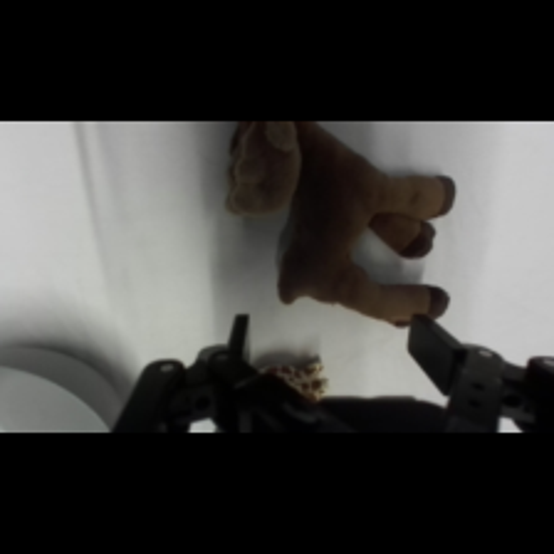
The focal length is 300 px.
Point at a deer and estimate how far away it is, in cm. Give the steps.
Pixel: (340, 228)
Edge pixels: (323, 300), (354, 152)
Size in pixels = sqrt((354 - 323)^2 + (300 - 152)^2) = 151 px
True size: about 10.0 cm
Depth = focal length * true size / size in pixels = 300 * 10.0 / 151 = 19.9 cm
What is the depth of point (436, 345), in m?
0.122
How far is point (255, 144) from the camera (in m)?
0.162
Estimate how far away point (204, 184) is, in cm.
22.7
